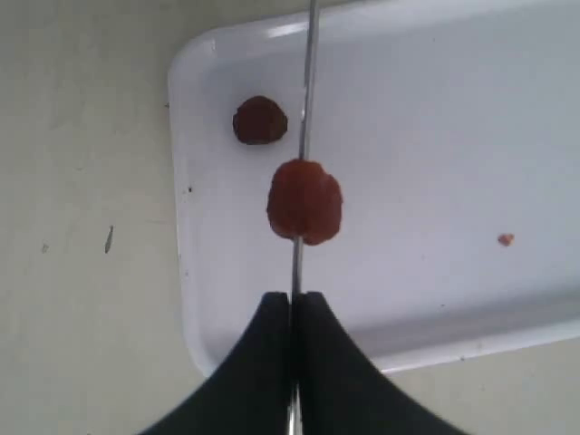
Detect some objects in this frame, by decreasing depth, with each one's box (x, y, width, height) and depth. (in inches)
white tray: [169, 0, 411, 374]; 9.0 in
brown meatball: [233, 96, 55, 49]; 8.7 in
small red crumb: [498, 234, 17, 13]; 8.0 in
brown meatball: [267, 160, 76, 86]; 4.2 in

